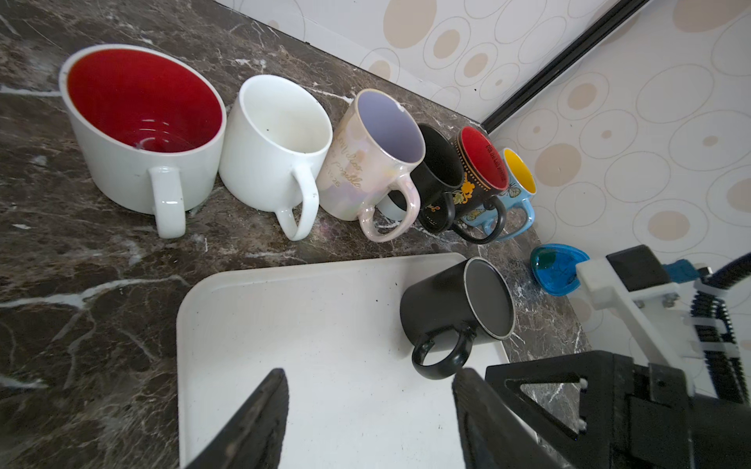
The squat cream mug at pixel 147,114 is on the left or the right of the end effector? left
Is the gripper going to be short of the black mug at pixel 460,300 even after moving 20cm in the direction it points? No
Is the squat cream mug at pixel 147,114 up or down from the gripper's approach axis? up
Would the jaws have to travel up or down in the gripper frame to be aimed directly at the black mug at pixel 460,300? down
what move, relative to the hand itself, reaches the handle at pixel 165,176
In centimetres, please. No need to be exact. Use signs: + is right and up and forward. -13, 4, 11
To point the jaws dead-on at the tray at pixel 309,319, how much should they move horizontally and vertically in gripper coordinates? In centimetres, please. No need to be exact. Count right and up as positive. -6, -9
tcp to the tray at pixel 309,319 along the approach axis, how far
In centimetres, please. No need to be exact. 13
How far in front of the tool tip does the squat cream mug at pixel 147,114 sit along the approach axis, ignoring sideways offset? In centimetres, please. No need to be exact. 18
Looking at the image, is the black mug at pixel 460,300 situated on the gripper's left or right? right
